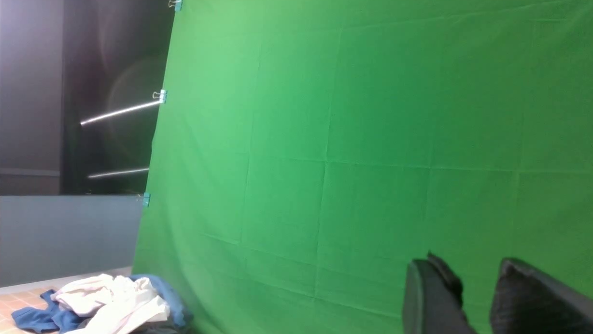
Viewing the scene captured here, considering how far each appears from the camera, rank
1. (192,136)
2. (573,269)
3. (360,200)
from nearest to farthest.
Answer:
(573,269)
(360,200)
(192,136)

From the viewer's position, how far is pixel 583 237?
1.891 ft

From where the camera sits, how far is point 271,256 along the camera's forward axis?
844 mm

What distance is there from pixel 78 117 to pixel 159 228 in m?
0.39

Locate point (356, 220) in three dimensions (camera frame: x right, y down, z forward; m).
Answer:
(0.104, 0.092, 0.754)

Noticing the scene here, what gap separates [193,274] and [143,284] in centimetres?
11.3

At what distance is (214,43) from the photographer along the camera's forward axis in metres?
0.97

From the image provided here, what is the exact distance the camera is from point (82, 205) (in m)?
1.29

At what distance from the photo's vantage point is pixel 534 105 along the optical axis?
62.0cm

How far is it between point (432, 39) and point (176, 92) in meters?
0.58

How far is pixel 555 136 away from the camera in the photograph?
1.979ft

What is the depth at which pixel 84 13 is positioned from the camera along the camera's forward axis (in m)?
1.15

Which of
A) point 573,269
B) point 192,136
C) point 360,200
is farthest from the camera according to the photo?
point 192,136

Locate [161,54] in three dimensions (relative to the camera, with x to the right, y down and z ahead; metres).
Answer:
(-0.344, -0.286, 1.133)

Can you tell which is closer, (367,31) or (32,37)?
(367,31)

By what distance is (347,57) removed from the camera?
0.79 m

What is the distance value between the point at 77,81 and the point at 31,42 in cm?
13.3

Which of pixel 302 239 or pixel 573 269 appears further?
pixel 302 239

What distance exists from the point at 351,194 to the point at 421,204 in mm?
124

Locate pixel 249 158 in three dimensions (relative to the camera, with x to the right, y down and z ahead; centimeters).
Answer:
(-9.6, -1.8, 89.2)

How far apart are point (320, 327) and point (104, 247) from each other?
0.85 meters

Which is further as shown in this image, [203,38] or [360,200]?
[203,38]

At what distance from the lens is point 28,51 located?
1072mm
